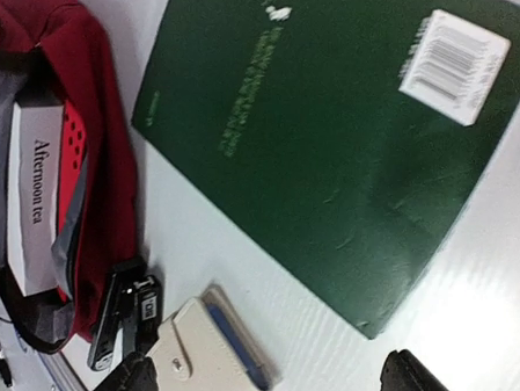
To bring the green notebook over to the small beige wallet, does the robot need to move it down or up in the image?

down

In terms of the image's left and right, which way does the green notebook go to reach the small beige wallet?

left

